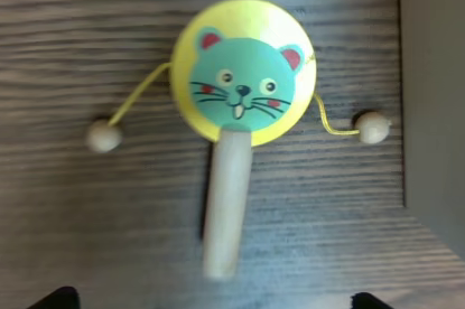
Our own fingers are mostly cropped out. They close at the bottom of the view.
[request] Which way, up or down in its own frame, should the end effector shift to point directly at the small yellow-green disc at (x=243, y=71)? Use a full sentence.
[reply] In the gripper's frame, pointing straight at the small yellow-green disc at (x=243, y=71) requires the gripper to move up.
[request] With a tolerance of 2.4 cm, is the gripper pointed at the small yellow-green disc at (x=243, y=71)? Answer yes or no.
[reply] No
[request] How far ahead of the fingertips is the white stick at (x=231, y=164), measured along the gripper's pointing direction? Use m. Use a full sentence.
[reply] The approach depth from the fingertips to the white stick at (x=231, y=164) is about 0.05 m.
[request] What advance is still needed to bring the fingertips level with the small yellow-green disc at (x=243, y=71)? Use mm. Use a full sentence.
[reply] The gripper's remaining advance to be level with the small yellow-green disc at (x=243, y=71) is 57 mm.
